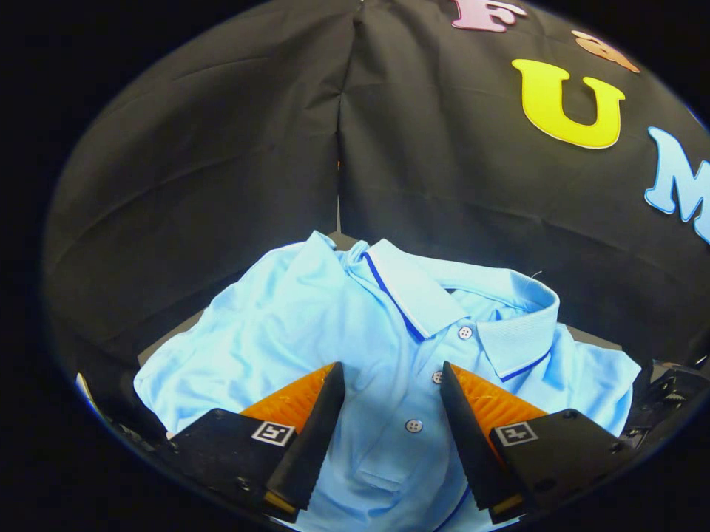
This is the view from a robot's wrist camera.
What distance is the spot at pixel (364, 144) from the camera at, in cm? Return JSON. -> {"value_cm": 58}
the spot at pixel (329, 159) further from lens than the spot at pixel (497, 168)
Return JSON. -> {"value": true}
Tell me the distance between the camera and the spot at pixel (333, 154). (in cm) Return JSON. -> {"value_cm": 59}
depth from camera for the spot at pixel (502, 142)
(in cm) Return JSON. -> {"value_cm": 45}
What depth does the camera see the spot at pixel (563, 279) at, in cm? Return JSON. -> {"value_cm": 50}
Can you measure the spot at pixel (563, 279) to the spot at pixel (497, 168), in cm? Return JSON. -> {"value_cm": 41}
How far off is the spot at pixel (364, 144) from the spot at pixel (329, 159), in cm? Return JSON. -> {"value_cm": 10}
